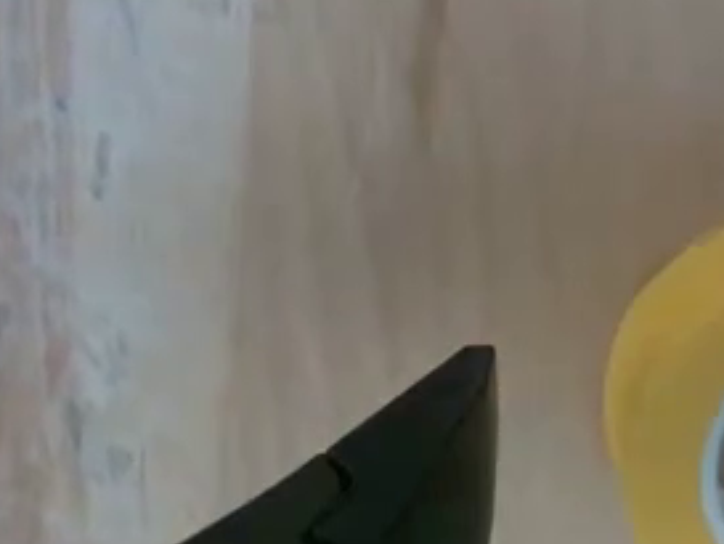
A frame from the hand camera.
Prompt: Give me the depth of point (x=385, y=383). (in inches) Format: JSON
Response: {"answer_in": 5.4}

Prompt: Give me the depth of point (x=49, y=404). (in inches) Format: JSON
Response: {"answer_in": 5.7}

Prompt: Give me the depth of point (x=250, y=88). (in inches) Format: JSON
Response: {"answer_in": 5.0}

Prompt: Give me the depth of point (x=706, y=83). (in inches) Format: JSON
Response: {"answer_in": 4.7}

